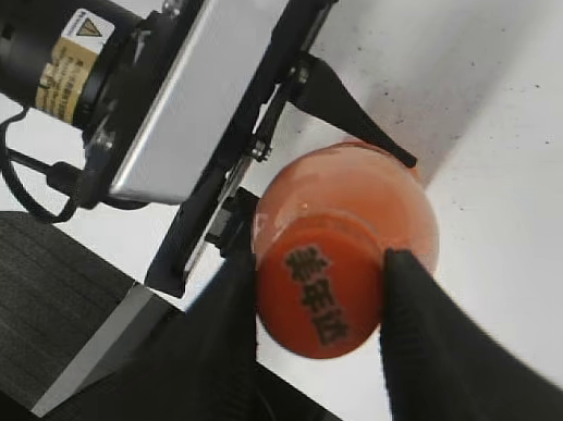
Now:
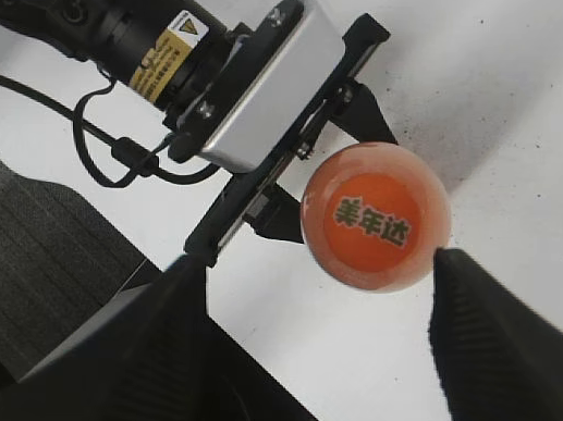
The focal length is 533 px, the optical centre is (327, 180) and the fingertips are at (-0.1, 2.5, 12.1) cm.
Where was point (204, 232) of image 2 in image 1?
[164, 260]
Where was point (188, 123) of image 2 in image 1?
[93, 156]
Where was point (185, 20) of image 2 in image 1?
[83, 21]
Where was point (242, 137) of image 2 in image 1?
[160, 164]
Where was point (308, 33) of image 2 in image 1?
[217, 17]
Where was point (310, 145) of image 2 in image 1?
[266, 143]
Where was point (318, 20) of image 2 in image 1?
out of view
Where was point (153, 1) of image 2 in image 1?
[37, 5]
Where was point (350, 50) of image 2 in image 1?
[291, 23]
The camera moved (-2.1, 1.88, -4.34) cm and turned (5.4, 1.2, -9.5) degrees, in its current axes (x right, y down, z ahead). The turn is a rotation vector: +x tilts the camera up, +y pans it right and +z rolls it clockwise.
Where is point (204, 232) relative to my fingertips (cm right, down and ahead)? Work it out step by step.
Same point in image 1: (164, 260)
Lens distortion: small
Corrected for the turn = (164, 260) rotated by (-5.4, -1.2, 9.5) degrees = (133, 283)
Shift in x = 133 - 204 = -71 px
Pixels from centre = 133 - 327 = -194 px
Depth = (focal length * move right - pixels from centre * move ahead) / shift = (533 * (-2.1) - (-194) * (-4.34)) / (-71) = (-1119.3 - 841.96) / (-71) = -1961.26 / (-71) = 27.6 cm
Right of the camera = (x - centre x) * depth / focal length = (204 - 327) * 27.6 / 533 = -6.4 cm
Down from the camera = (y - centre y) * depth / focal length = (232 - 180) * 27.6 / 533 = 2.7 cm
From the fingertips = (right, down, depth) - fingertips = (-6.4, 2.7, 27.6) - (-0.1, 2.5, 12.1) = (-6.3, 0.2, 15.5) cm
If I closed now, would that point be between the fingertips? no
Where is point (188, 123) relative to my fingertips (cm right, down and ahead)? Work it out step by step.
Same point in image 1: (93, 156)
Lens distortion: small
Corrected for the turn = (93, 156) rotated by (-5.4, -1.2, 9.5) degrees = (83, 167)
Shift in x = 83 - 188 = -105 px
Pixels from centre = 83 - 327 = -244 px
Depth = (focal length * move right - pixels from centre * move ahead) / shift = (533 * (-2.1) - (-244) * (-4.34)) / (-105) = (-1119.3 - 1058.96) / (-105) = -2178.26 / (-105) = 20.7 cm
Right of the camera = (x - centre x) * depth / focal length = (188 - 327) * 20.7 / 533 = -5.4 cm
Down from the camera = (y - centre y) * depth / focal length = (123 - 180) * 20.7 / 533 = -2.2 cm
From the fingertips = (right, down, depth) - fingertips = (-5.4, -2.2, 20.7) - (-0.1, 2.5, 12.1) = (-5.3, -4.7, 8.6) cm
If I closed now, would that point be between the fingertips? no
